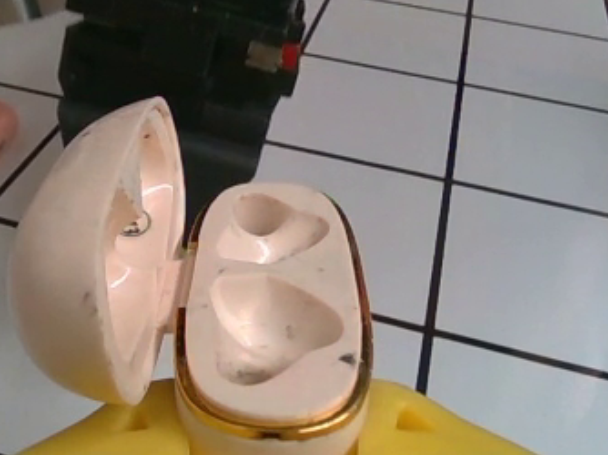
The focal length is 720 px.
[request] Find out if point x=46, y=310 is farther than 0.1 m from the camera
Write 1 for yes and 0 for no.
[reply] 0
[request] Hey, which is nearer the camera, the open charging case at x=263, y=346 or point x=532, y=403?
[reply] open charging case at x=263, y=346
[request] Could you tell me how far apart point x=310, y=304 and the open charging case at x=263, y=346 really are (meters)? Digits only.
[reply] 0.008
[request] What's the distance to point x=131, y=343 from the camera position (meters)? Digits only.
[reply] 0.081
